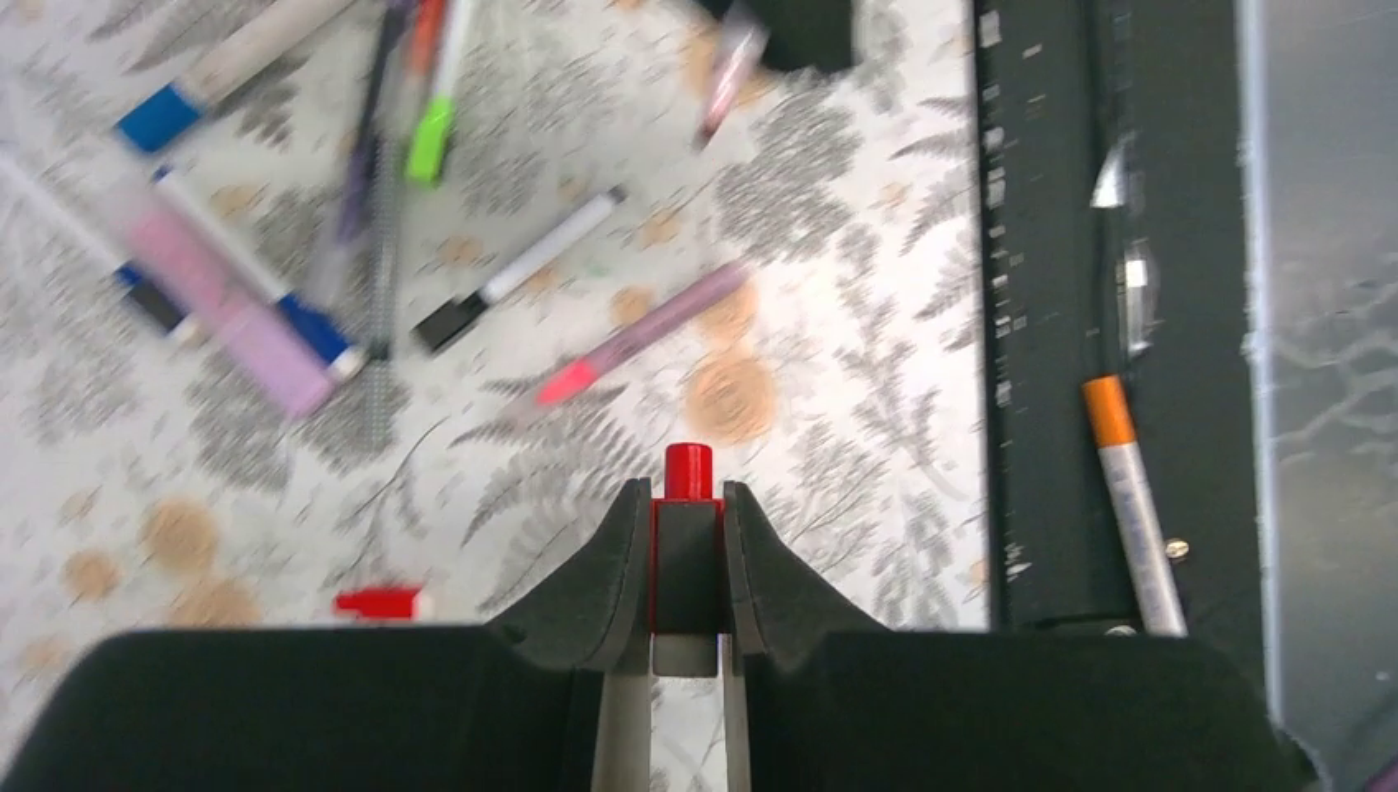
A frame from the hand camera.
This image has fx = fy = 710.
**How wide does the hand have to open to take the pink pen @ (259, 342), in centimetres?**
about 2.1 centimetres

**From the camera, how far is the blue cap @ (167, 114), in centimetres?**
about 28.4 centimetres

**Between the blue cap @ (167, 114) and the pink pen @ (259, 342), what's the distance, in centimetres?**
about 10.1 centimetres

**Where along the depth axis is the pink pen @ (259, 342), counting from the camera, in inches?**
about 11.0 inches

